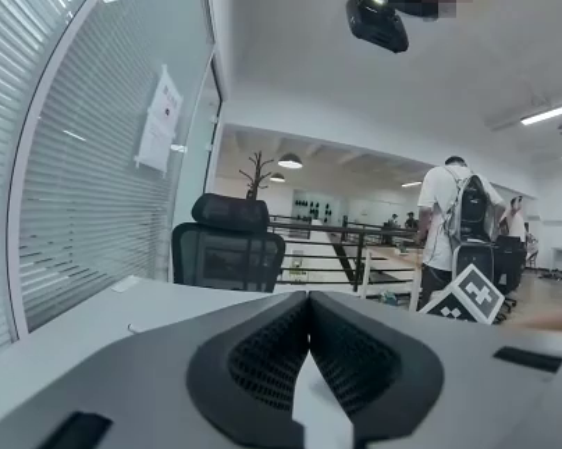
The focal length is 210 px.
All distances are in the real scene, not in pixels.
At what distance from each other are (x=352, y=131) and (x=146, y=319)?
9.414 ft

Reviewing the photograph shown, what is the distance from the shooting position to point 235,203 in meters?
0.988

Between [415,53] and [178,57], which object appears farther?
[415,53]

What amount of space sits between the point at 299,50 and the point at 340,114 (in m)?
1.172

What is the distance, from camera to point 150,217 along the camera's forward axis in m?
1.034

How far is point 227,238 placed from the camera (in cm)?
96.7

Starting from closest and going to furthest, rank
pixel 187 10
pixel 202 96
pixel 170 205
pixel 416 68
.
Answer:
pixel 187 10 → pixel 170 205 → pixel 202 96 → pixel 416 68

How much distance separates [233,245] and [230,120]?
2014mm

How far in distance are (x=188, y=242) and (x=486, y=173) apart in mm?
4971

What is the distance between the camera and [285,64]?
240.6 centimetres

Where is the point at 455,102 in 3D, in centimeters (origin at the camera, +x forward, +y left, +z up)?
(273.5, -330.5, 225.6)

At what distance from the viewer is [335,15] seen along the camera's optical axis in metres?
1.777

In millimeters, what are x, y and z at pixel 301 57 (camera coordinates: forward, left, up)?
(2418, -229, 2375)

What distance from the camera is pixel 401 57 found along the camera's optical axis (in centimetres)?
219.4

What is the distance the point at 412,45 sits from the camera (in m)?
1.917

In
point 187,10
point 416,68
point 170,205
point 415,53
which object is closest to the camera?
point 187,10

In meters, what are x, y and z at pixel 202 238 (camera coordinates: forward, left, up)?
(0.954, 0.358, -0.068)

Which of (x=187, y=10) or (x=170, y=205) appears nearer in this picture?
(x=187, y=10)

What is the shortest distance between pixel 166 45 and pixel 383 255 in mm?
2610

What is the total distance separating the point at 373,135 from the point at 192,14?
2.569 meters

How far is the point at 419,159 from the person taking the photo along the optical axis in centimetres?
269.3

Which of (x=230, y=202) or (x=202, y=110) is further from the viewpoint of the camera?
(x=202, y=110)

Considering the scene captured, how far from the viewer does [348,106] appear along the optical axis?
2.530m
